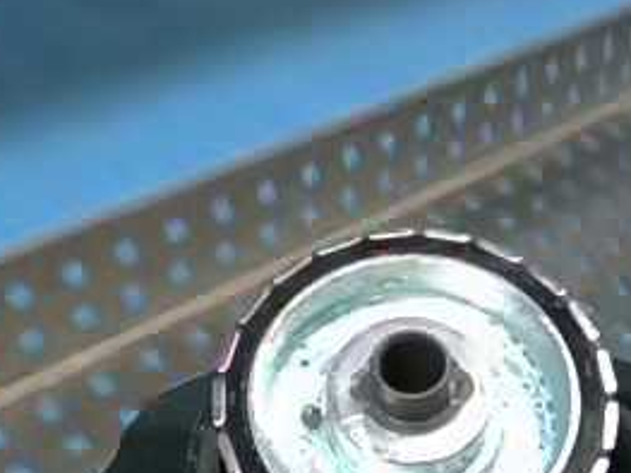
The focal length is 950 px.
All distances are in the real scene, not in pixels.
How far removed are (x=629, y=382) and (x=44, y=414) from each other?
0.627 ft

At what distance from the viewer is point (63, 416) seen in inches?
9.61

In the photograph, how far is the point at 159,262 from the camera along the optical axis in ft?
0.855

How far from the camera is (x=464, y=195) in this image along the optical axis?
319 millimetres

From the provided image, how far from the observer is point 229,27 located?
441 mm

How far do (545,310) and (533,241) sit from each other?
0.214m

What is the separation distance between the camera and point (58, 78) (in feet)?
1.328

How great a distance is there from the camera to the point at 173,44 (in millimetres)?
428

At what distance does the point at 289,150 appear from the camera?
10.78 inches

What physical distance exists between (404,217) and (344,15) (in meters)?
0.172

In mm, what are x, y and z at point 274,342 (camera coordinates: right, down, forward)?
(-4, 10, 91)

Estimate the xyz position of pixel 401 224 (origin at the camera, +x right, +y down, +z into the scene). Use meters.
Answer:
(0.028, -0.004, 0.304)

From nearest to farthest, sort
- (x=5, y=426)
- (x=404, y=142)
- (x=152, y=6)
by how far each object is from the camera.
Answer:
(x=5, y=426) < (x=404, y=142) < (x=152, y=6)

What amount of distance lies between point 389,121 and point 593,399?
0.216 meters

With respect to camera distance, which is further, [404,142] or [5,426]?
[404,142]

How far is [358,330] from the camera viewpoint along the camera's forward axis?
92mm

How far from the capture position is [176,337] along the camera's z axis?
26.5 centimetres

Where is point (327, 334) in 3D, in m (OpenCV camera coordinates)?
(0.001, 0.010, 0.093)

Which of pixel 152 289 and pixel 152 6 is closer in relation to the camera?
pixel 152 289

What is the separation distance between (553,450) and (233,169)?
19.1cm

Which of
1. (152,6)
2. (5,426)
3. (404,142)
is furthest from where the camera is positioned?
(152,6)

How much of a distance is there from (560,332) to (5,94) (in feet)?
1.140

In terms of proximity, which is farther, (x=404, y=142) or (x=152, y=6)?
(x=152, y=6)
